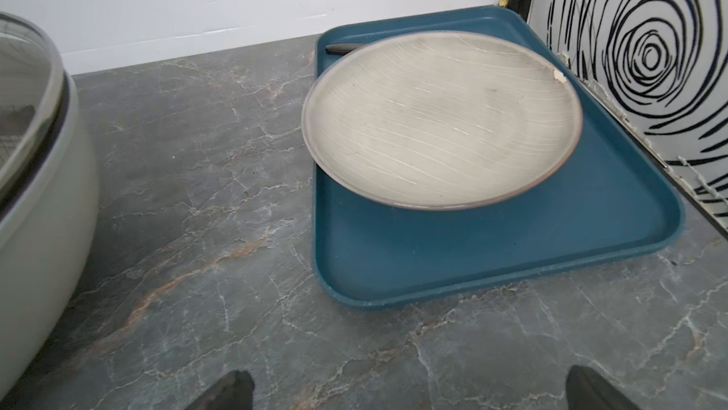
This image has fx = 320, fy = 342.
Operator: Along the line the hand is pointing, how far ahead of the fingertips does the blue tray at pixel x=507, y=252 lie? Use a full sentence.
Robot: Moving straight along its axis, the tool tip reaches the level of the blue tray at pixel x=507, y=252 after 9.7 centimetres.
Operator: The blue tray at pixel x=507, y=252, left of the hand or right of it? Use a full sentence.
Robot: From the hand's current position, the blue tray at pixel x=507, y=252 is to the right.
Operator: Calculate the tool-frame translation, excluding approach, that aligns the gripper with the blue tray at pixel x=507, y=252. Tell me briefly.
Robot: Move 5.6 centimetres to the right and 2.4 centimetres down.
